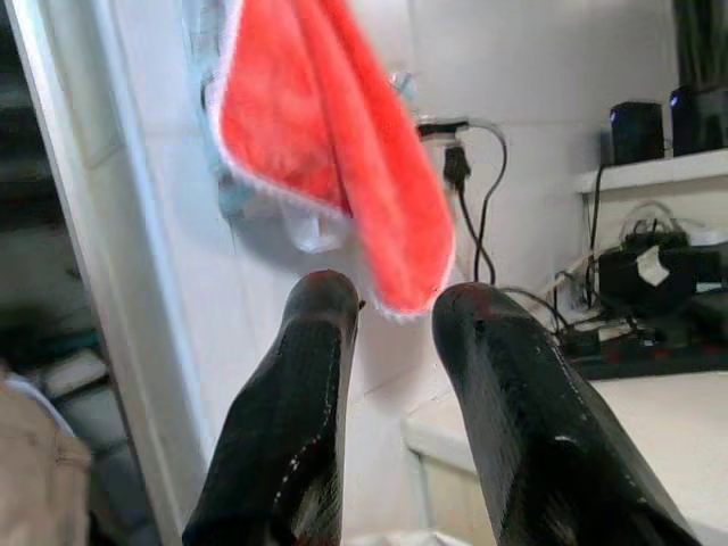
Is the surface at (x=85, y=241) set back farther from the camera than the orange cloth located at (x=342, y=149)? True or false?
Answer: true
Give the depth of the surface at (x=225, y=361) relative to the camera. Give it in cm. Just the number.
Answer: 39.4
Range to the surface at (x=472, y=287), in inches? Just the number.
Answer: 3.7
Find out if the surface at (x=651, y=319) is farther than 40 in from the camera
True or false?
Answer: false
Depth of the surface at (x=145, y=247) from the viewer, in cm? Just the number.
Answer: 37.3
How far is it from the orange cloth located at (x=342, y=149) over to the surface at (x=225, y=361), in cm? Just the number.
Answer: 20.4
